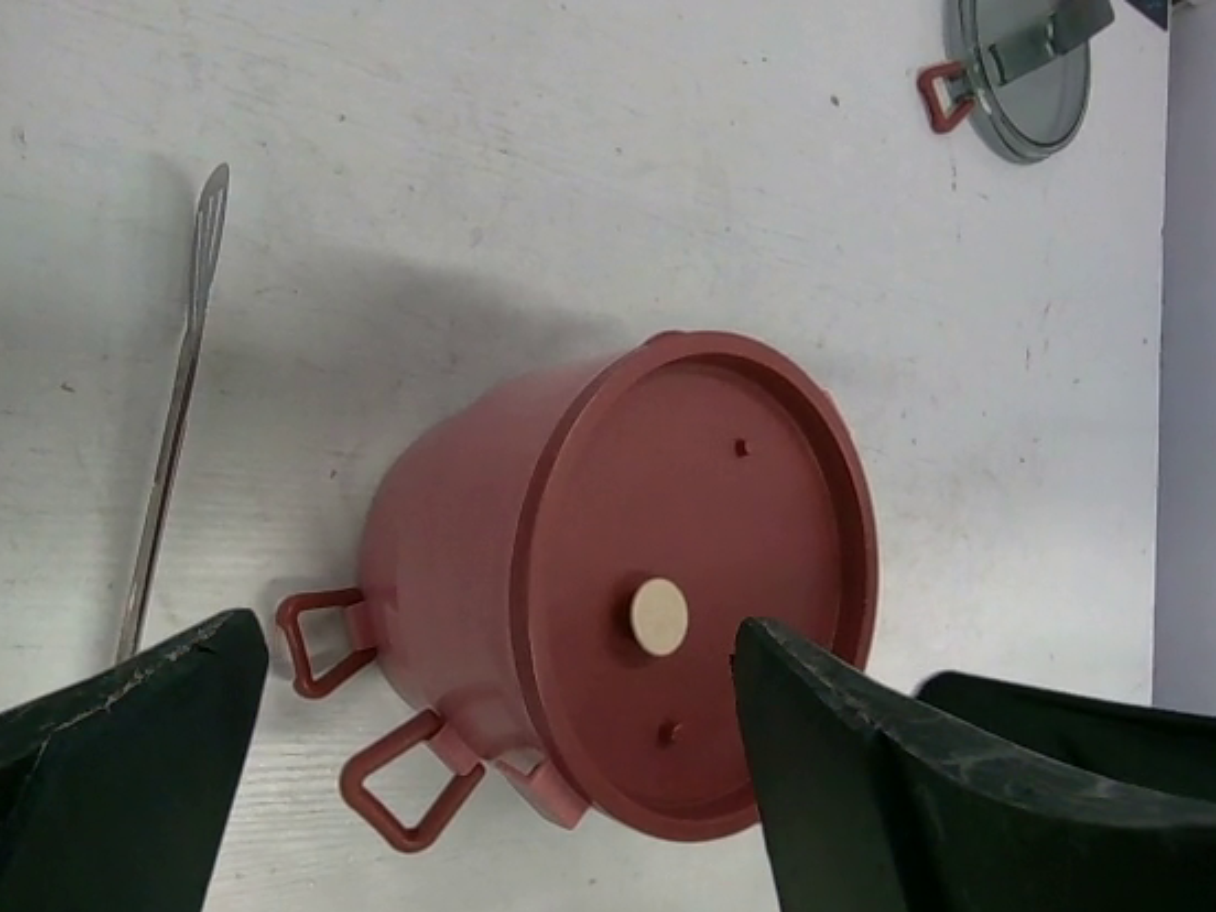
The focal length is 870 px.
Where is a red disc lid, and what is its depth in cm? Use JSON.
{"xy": [701, 496], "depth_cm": 25.5}
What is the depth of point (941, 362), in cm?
52.8
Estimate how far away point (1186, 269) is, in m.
0.69
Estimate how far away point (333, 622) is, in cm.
33.3
